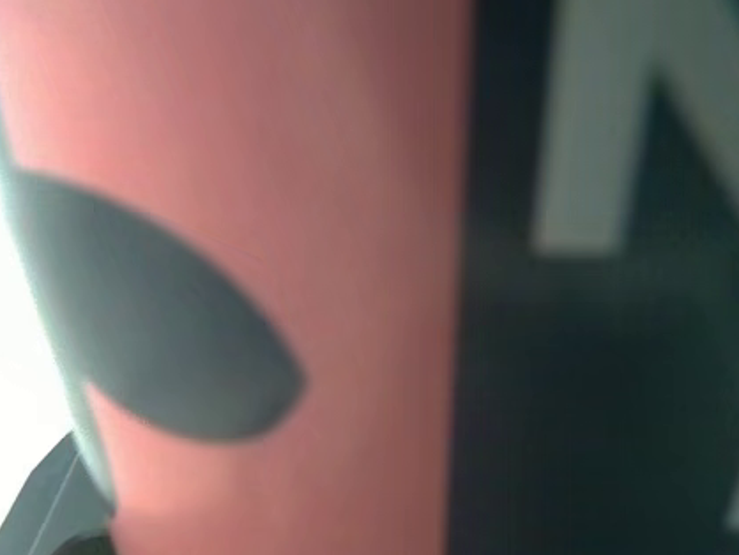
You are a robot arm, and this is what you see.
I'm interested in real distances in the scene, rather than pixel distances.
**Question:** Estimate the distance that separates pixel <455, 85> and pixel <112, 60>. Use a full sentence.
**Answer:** The direct distance between pixel <455, 85> and pixel <112, 60> works out to 2.3 centimetres.

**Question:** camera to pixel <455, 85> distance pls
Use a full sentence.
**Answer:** The camera sees pixel <455, 85> at a depth of 4.4 centimetres.

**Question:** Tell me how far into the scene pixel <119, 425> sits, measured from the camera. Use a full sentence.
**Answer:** The distance from the camera to pixel <119, 425> is 6.5 centimetres.

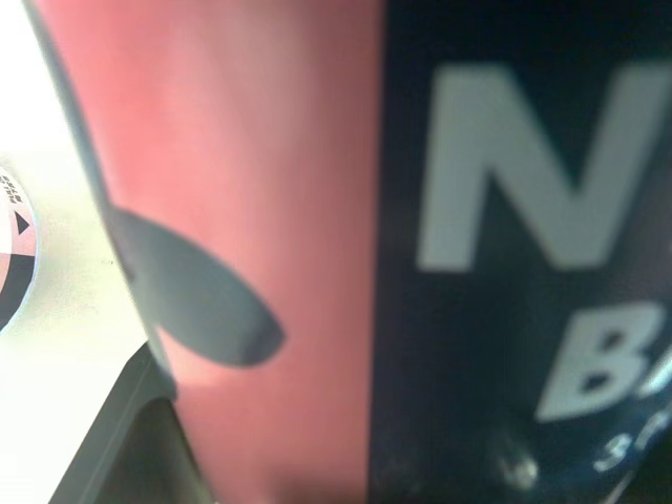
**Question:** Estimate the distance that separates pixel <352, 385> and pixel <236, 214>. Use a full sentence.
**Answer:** The direct distance between pixel <352, 385> and pixel <236, 214> works out to 3.4 centimetres.

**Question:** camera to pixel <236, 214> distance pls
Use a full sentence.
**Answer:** The camera sees pixel <236, 214> at a depth of 4.4 centimetres.

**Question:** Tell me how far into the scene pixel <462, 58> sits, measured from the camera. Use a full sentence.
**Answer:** The distance from the camera to pixel <462, 58> is 3.5 centimetres.

